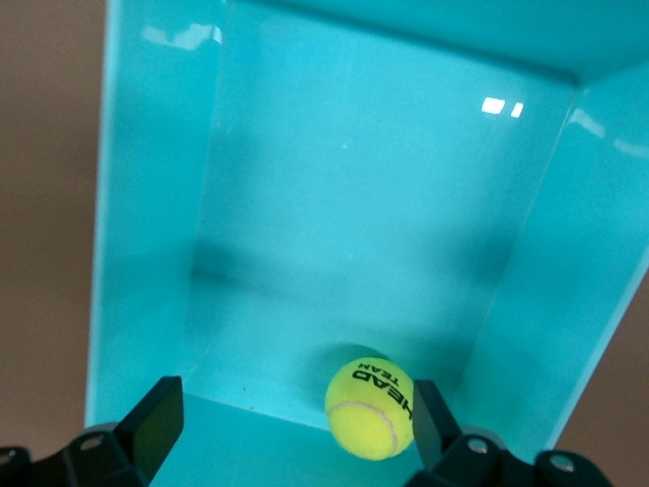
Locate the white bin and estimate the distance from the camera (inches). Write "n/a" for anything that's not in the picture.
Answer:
n/a
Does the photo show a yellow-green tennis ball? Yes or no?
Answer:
Yes.
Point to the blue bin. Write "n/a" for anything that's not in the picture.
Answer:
x=152, y=203
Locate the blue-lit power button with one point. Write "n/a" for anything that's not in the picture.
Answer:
n/a
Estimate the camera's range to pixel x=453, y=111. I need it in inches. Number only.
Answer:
9.5
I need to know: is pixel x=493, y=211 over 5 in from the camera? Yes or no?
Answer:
Yes.
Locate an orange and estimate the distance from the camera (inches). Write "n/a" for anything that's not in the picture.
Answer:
n/a
